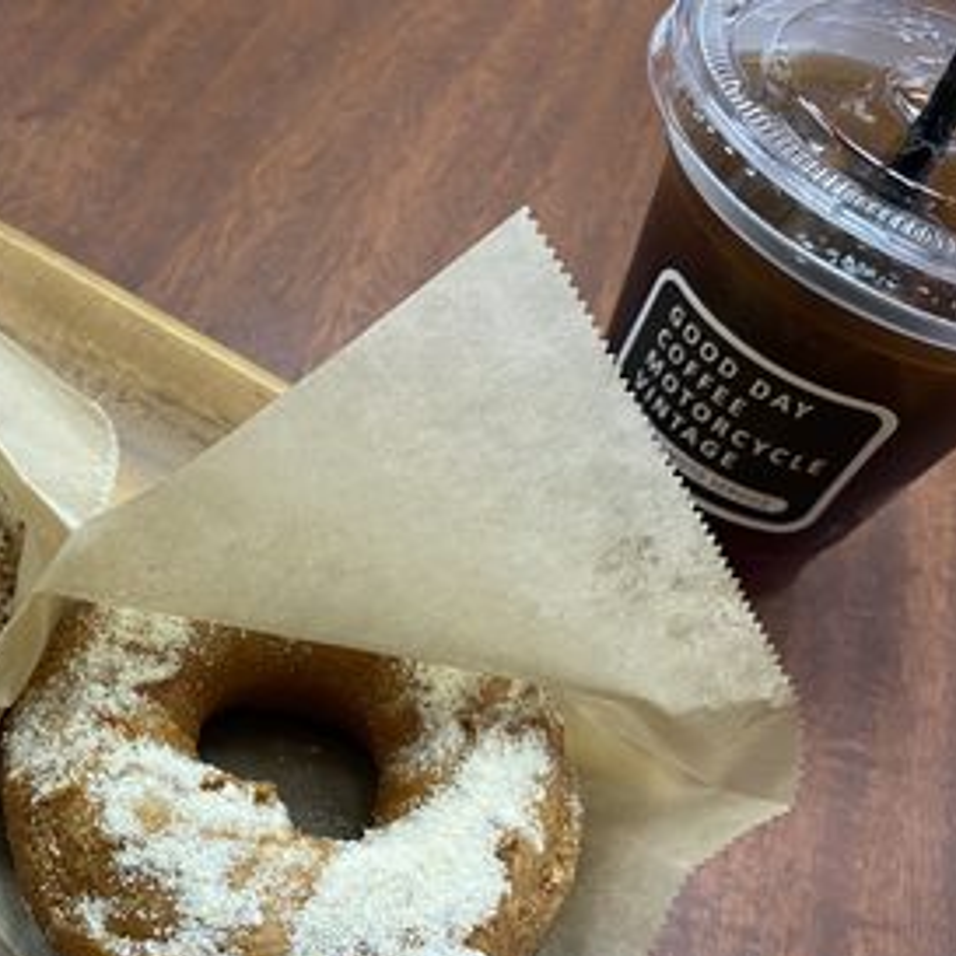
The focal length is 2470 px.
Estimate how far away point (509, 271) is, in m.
0.35
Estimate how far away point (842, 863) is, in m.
0.40
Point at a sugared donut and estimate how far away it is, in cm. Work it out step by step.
Location: (264, 887)
Opposite edges: (5, 789), (558, 901)
Size in pixels = √((558 - 5)² + (901 - 789)²) = 564 px
Physical size ≈ 8.2 cm
Distance = focal length × physical size / size in pixels = 2470 × 8.2 / 564 = 35.9 cm
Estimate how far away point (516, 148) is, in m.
0.52
